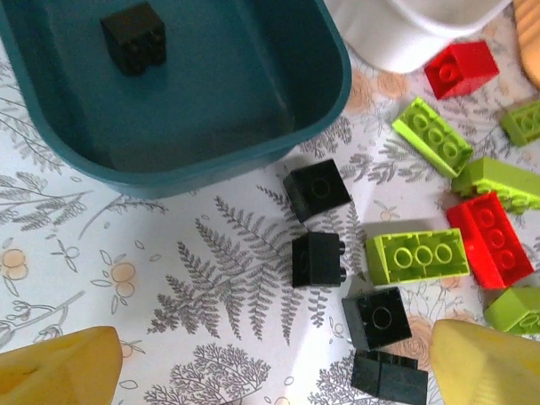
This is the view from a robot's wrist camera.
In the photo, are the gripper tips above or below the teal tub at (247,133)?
below

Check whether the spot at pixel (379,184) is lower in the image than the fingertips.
no

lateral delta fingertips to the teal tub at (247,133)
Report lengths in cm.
left 1.6 centimeters

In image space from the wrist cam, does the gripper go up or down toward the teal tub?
up

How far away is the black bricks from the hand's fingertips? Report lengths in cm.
roughly 10.8 centimeters

